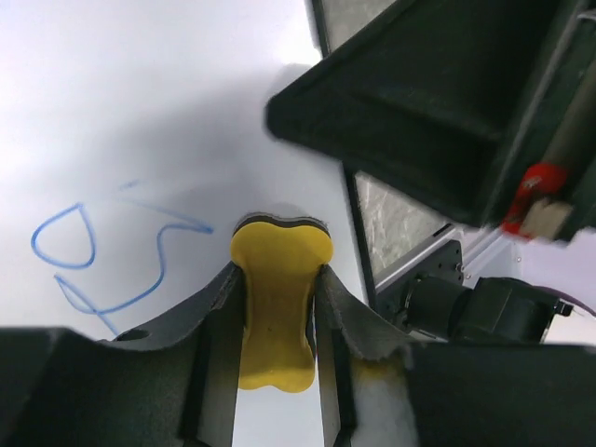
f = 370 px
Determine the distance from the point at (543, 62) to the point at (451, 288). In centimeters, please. 35.2
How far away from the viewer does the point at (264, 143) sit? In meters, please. 0.138
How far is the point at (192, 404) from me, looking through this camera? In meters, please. 0.069
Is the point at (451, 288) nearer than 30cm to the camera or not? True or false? False.
